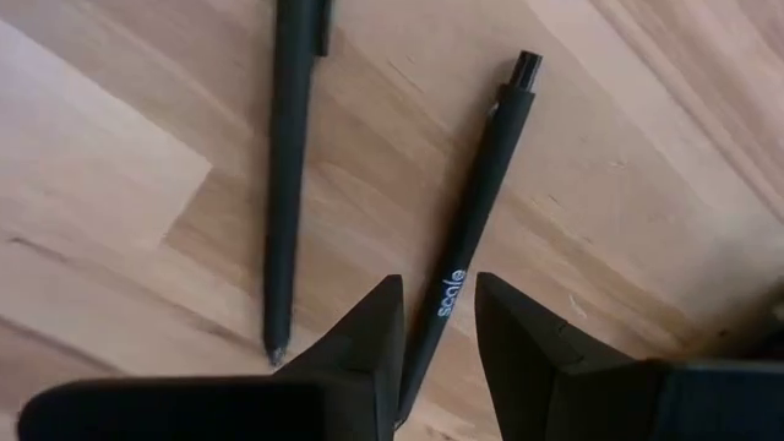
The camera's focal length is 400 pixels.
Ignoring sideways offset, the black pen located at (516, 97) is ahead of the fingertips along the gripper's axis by 1.7 centimetres.
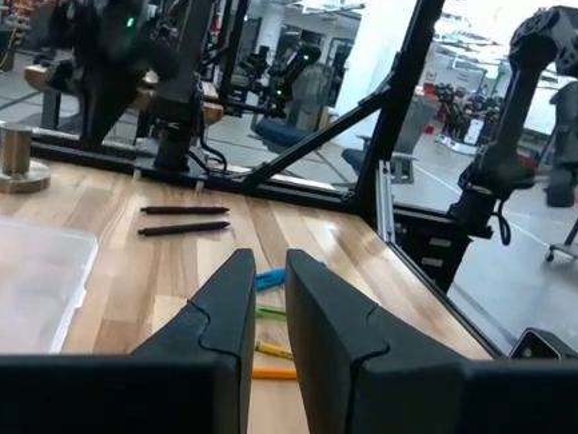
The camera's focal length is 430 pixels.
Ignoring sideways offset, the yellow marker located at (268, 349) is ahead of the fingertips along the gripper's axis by 22.1 centimetres.
